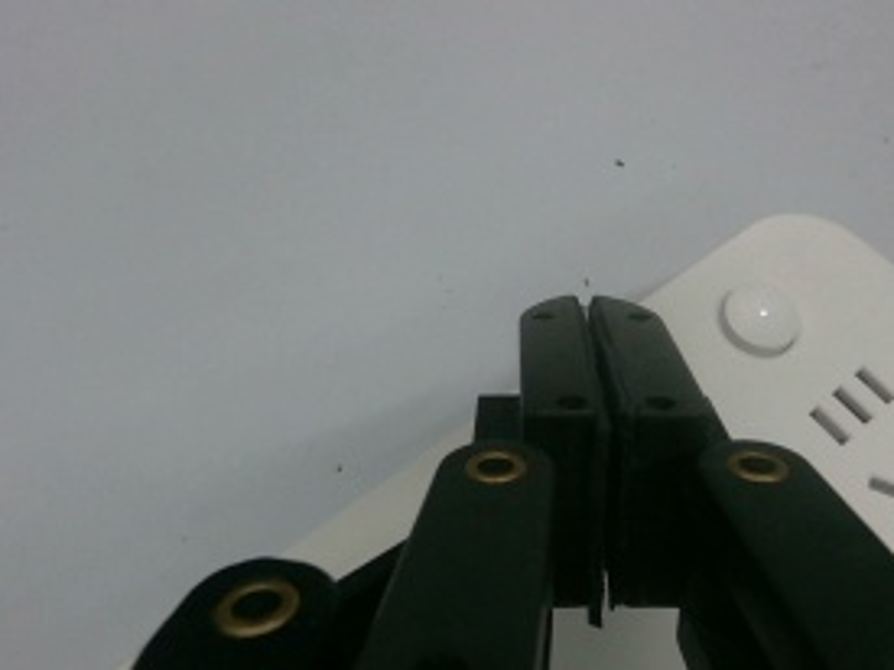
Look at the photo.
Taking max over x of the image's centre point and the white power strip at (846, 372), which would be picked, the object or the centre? the object
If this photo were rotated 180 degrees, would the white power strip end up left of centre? yes
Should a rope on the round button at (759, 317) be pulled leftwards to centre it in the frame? yes
